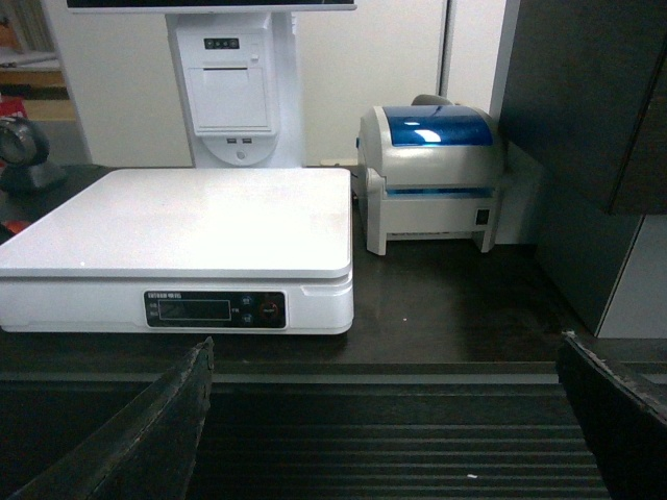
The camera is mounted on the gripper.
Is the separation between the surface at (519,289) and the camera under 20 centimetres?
no
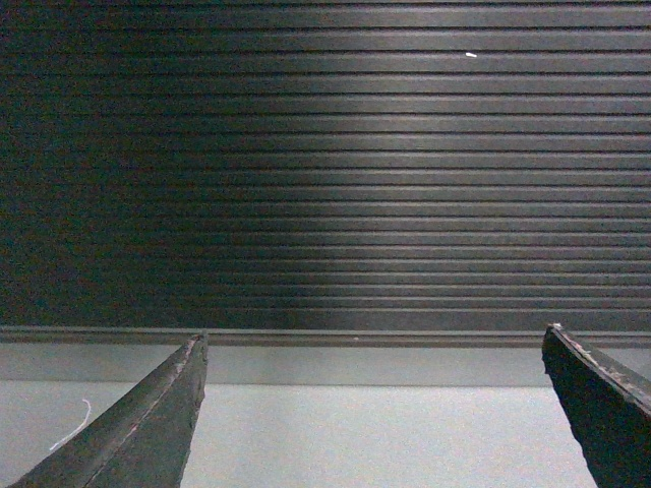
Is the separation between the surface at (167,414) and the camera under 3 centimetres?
no
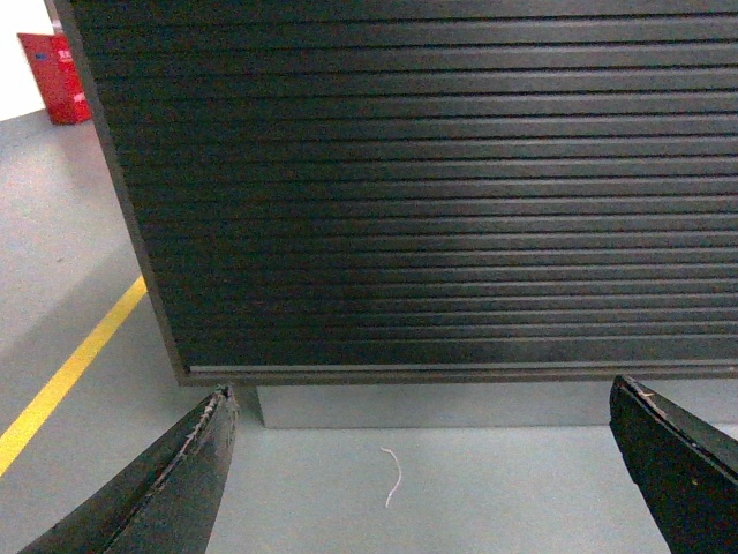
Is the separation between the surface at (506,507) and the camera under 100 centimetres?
yes
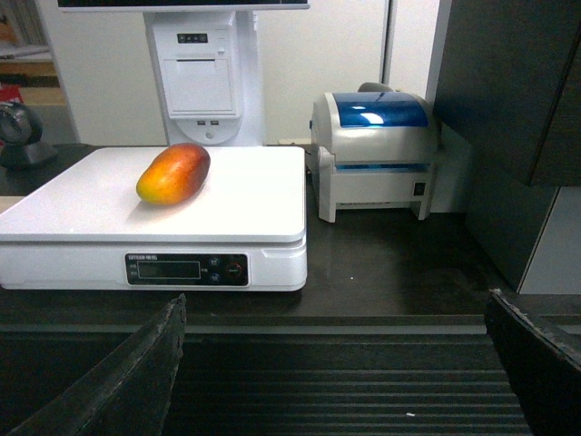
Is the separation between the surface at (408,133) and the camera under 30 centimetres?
no
